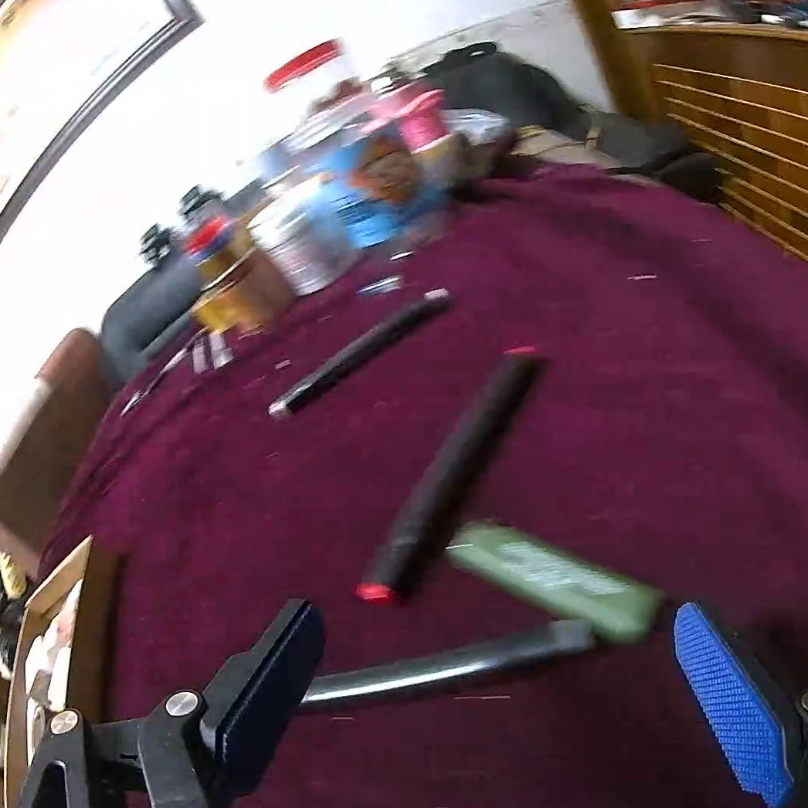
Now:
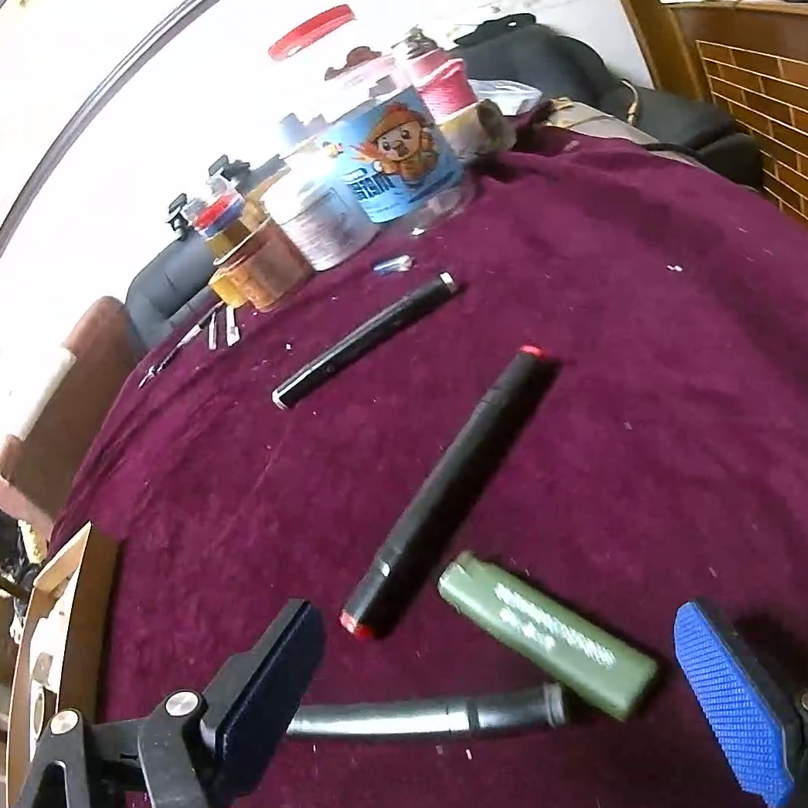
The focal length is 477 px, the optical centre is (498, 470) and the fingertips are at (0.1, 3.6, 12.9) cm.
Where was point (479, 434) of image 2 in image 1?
[477, 424]
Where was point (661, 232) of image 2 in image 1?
[634, 248]
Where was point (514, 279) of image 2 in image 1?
[499, 293]
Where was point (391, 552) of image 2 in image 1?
[403, 528]
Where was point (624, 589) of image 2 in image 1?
[624, 545]
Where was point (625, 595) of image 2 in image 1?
[625, 550]
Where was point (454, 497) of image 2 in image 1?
[456, 478]
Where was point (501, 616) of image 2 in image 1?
[513, 569]
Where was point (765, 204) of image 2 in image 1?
[726, 219]
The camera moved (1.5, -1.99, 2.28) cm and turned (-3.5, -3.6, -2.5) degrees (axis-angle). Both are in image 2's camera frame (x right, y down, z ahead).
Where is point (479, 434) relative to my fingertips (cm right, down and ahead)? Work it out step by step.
In image 1: (477, 424)
Lens distortion: small
Corrected for the turn = (477, 424) rotated by (3.5, 3.6, 2.5) degrees = (510, 394)
Disparity in y = 394 - 434 = -40 px
Pixels from centre = 394 - 470 = -76 px
Depth = (focal length · move down - pixels from centre · move ahead) / disparity = (477 · (-1.99) - (-76) · 2.28) / (-40) = (-949.23 - (-173.28)) / (-40) = -775.95 / (-40) = 19.4 cm
Right of the camera = (x - centre x) · depth / focal length = (479 - 498) · 19.4 / 477 = -0.8 cm
Down from the camera = (y - centre y) · depth / focal length = (434 - 470) · 19.4 / 477 = -1.5 cm
Offset = (right, down, depth) - fingertips = (-0.8, -1.5, 19.4) - (0.1, 3.6, 12.9) = (-0.9, -5.1, 6.5) cm
Would closing now pinch that exact spot? no
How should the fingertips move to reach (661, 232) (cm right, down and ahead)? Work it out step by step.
In image 1: (634, 248)
Lens distortion: too large to triangulate
Estimated depth ≈ 22.7 cm
Right of the camera ≈ 8.9 cm
Down from the camera ≈ -13.0 cm
Offset = (right, down, depth) - fingertips = (8.9, -13.0, 22.7) - (0.1, 3.6, 12.9) = (8.8, -16.6, 9.8) cm
Would closing now pinch that exact spot? no
